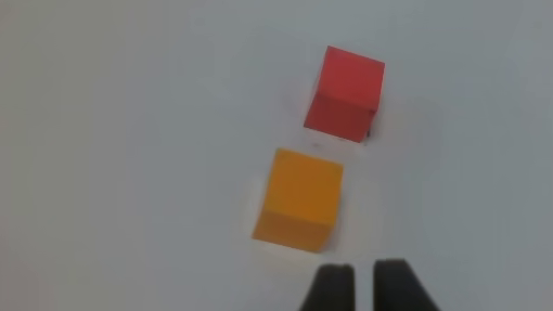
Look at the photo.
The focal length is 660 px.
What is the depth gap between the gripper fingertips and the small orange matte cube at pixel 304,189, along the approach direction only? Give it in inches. Roughly 9 in.
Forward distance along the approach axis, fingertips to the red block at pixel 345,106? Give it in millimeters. Roughly 279 mm.
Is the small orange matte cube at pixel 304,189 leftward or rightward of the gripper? Left.
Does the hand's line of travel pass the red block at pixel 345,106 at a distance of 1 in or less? No.
